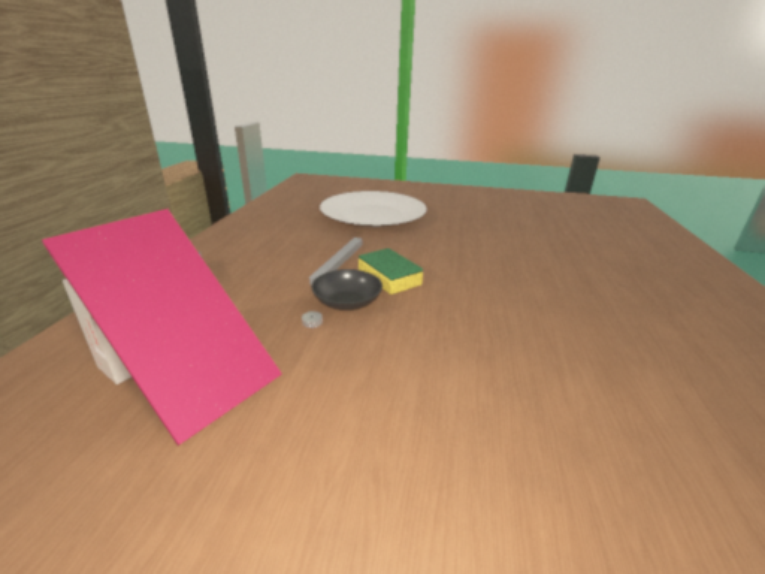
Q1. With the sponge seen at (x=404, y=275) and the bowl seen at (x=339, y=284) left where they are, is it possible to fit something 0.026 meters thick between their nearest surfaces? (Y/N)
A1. N.

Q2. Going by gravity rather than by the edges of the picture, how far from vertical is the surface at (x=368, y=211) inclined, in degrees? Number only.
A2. 89

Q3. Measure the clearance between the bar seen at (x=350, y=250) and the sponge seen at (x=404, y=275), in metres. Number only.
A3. 0.036

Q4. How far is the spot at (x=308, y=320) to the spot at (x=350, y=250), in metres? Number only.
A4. 0.220

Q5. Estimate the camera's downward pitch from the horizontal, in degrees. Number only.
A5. 29

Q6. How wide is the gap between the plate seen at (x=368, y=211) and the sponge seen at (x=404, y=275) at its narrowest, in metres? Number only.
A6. 0.127

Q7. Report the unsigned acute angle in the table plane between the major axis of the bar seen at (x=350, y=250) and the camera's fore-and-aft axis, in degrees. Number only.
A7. 19

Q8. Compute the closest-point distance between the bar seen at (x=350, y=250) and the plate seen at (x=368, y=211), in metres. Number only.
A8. 0.050

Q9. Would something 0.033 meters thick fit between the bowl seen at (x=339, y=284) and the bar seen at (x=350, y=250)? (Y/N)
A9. N.

